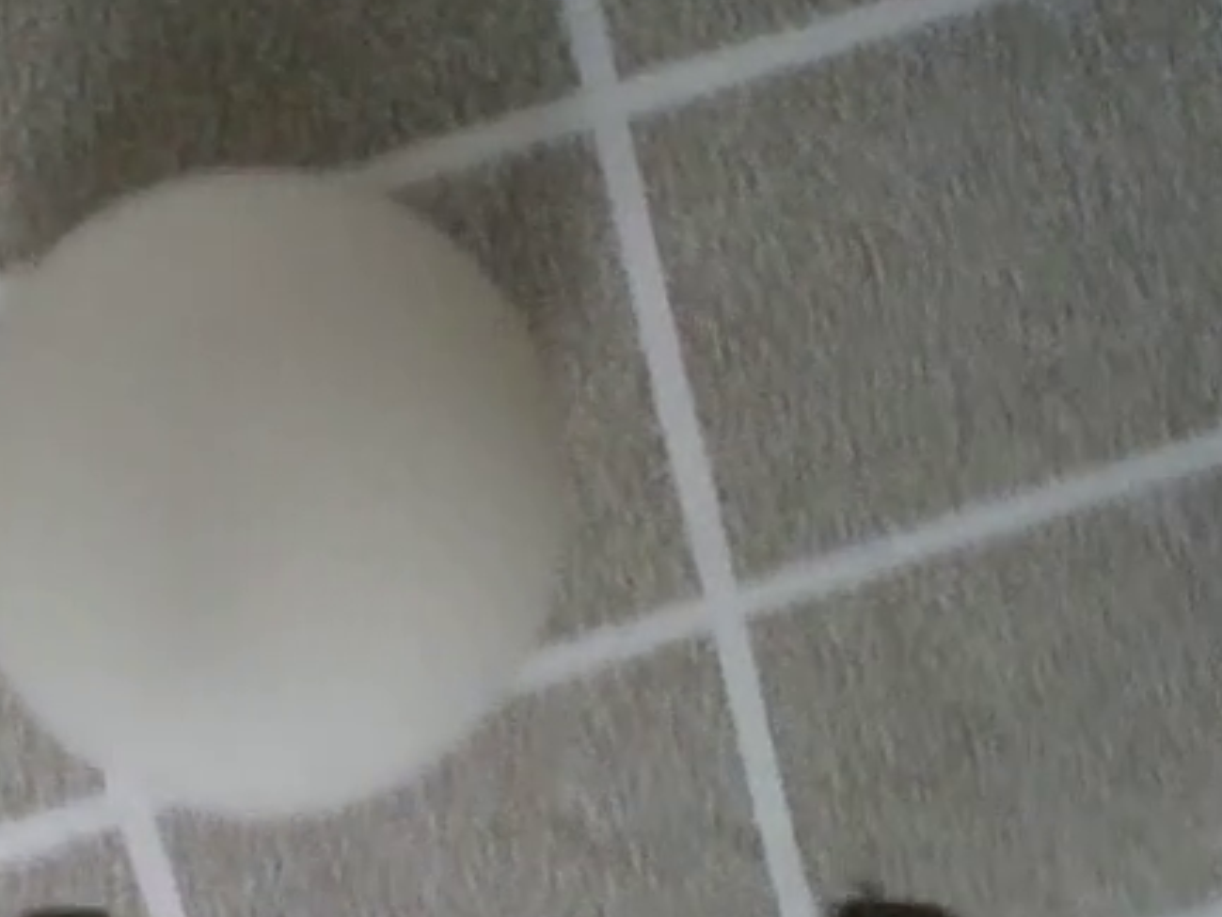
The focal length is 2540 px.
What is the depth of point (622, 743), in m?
0.19
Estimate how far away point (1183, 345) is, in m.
0.19
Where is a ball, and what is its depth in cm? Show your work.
Location: (261, 452)
Edges: (258, 173), (258, 816)
Apparent size = 816 - 173 = 643 px
Real size ≈ 4.1 cm
Depth = focal length * real size / apparent size = 2540 * 4.1 / 643 = 16.2 cm
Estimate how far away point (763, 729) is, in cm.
19.6
